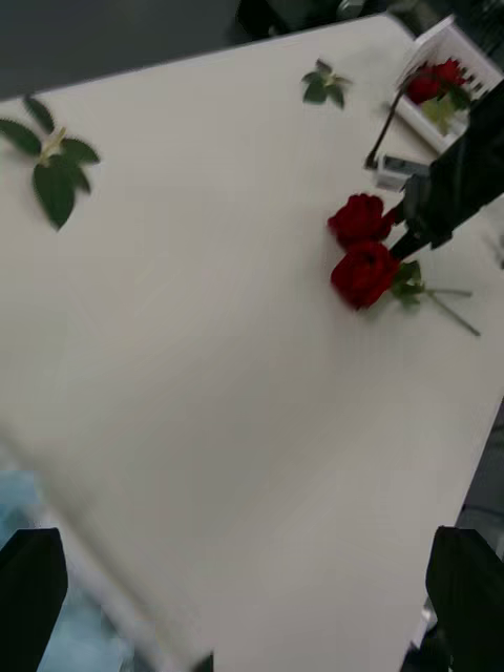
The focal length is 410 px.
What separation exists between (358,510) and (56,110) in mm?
587

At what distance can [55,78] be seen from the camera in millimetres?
1634

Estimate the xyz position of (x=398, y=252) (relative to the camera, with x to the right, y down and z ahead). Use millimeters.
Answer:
(215, -122, 595)

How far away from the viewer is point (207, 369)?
44.1 cm

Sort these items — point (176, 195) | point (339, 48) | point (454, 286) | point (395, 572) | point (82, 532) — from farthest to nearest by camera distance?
point (339, 48) > point (454, 286) > point (176, 195) > point (395, 572) > point (82, 532)

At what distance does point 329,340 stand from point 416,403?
150mm

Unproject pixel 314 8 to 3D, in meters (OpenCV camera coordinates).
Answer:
(0.348, -1.766, 2.192)

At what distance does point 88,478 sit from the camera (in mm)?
350

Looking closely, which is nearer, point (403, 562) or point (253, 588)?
point (253, 588)

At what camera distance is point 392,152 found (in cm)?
79.8

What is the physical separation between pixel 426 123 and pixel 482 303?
1.292 ft

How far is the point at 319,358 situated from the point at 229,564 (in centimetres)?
25.1

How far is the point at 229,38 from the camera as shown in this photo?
7.368ft

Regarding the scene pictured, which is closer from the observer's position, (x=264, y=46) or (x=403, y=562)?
(x=403, y=562)

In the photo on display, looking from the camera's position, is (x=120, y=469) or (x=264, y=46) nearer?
(x=120, y=469)

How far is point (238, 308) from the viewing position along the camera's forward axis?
1.612 ft

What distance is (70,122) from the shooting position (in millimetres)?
497

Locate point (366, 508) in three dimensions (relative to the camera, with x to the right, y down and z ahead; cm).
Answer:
(13.0, 19.1, 45.4)

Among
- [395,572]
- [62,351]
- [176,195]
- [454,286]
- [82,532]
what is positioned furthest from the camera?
[454,286]

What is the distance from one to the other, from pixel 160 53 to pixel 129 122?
181.5 cm

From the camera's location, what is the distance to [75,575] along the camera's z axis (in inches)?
11.53

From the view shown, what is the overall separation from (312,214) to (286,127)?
0.181 m

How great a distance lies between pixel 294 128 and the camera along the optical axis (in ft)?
2.270
